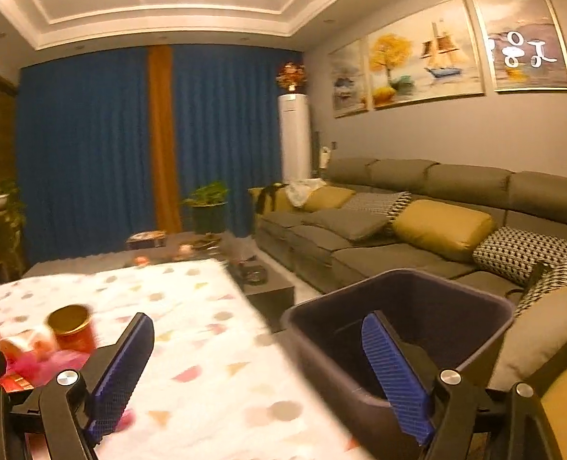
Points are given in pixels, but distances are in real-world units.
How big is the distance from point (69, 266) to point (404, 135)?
3482mm

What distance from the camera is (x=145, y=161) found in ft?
9.81

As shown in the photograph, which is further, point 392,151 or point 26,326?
point 392,151

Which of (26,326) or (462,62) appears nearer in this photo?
(26,326)

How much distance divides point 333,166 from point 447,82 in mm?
1543

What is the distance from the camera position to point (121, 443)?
192 millimetres

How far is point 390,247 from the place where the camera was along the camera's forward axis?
167.8cm

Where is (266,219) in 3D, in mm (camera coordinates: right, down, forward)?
(-152, -93, 2661)

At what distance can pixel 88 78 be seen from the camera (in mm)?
2517

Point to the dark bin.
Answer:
[402,329]

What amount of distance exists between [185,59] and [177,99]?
1.741ft

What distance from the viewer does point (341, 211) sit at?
2.16 metres

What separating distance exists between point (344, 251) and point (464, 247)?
67.8cm

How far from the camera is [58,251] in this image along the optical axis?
8.812 feet

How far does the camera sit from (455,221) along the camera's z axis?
1454mm

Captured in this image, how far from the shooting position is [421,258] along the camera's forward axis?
4.893ft

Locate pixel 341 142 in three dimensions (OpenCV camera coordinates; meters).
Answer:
(0.652, -0.968, 3.135)

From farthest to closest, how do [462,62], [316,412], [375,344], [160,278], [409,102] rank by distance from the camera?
[409,102] > [462,62] > [160,278] > [316,412] > [375,344]
